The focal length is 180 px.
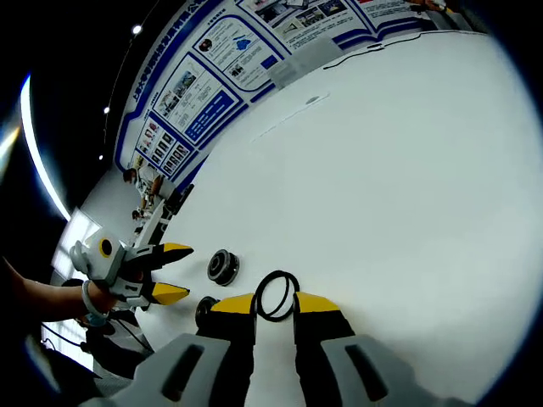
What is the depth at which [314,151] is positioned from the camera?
242mm

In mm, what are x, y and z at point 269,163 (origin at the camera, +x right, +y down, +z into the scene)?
(-10, -83, 317)

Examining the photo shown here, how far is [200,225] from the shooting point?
0.37 metres

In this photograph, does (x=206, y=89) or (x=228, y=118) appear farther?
(x=228, y=118)

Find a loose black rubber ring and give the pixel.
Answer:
(279, 293)

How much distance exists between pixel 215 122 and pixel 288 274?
262.8 centimetres

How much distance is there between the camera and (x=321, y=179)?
0.20 meters

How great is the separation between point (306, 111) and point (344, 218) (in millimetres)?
323

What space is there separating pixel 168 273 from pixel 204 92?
2.37 meters

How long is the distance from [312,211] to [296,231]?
0.083 ft

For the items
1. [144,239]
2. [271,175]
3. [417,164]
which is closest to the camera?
[417,164]

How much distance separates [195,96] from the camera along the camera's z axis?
1.92 meters

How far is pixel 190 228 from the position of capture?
41.3 centimetres

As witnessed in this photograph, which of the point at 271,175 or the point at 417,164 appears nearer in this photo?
the point at 417,164

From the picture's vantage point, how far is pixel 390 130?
16.2 cm

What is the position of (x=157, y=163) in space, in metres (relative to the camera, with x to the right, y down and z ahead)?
(-2.411, -0.948, 3.031)

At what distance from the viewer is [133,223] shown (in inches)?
131.02

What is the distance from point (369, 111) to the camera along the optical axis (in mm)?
209
